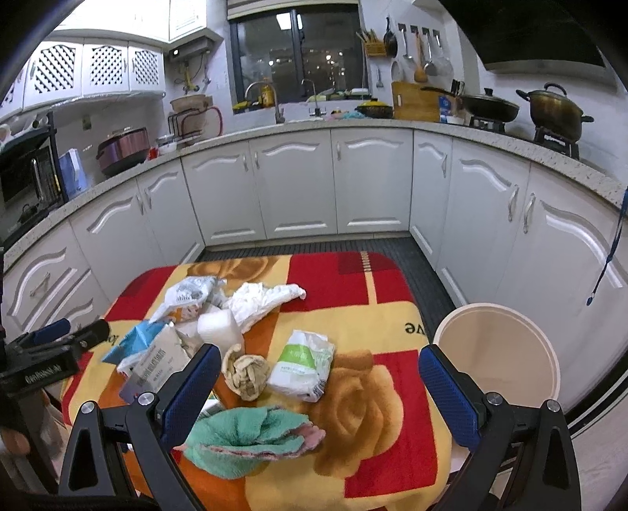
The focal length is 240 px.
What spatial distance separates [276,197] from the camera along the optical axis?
1364mm

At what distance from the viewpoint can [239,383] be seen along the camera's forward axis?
21.6 cm

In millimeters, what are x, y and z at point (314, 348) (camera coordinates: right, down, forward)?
(-1, 73, 253)

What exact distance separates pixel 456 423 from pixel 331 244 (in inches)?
57.30

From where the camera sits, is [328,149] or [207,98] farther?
[207,98]

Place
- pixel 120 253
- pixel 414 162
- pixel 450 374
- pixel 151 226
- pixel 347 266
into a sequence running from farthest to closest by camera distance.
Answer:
pixel 414 162 → pixel 151 226 → pixel 120 253 → pixel 347 266 → pixel 450 374

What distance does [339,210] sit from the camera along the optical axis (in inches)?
55.69

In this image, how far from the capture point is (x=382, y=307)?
1.055 feet

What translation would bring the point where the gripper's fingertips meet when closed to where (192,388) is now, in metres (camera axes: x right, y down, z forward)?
(-0.049, 0.006, -0.051)

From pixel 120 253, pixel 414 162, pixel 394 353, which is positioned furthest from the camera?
pixel 414 162

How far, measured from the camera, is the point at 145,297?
0.40 m

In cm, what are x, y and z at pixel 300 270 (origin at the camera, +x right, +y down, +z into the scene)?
(-2.6, -1.5, 41.3)

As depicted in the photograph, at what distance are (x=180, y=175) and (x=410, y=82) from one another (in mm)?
1572

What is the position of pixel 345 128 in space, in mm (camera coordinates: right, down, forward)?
(161, -807, 1109)

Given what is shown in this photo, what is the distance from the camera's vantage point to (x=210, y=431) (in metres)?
0.16

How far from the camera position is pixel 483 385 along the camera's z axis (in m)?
0.45

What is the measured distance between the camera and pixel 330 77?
1.38 meters

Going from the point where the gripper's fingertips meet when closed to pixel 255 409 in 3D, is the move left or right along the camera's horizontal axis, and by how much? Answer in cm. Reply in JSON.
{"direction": "left", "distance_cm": 5.5}

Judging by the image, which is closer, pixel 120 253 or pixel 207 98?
pixel 120 253

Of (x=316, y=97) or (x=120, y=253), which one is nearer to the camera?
(x=120, y=253)

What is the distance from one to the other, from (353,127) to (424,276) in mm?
873

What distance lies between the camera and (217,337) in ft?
0.81

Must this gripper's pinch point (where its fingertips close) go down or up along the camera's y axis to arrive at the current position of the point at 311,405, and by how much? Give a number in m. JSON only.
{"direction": "down", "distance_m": 0.090}

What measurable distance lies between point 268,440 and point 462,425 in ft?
0.55

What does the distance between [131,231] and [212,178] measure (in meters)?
0.63

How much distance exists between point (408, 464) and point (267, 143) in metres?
1.40

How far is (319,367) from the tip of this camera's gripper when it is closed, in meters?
0.12
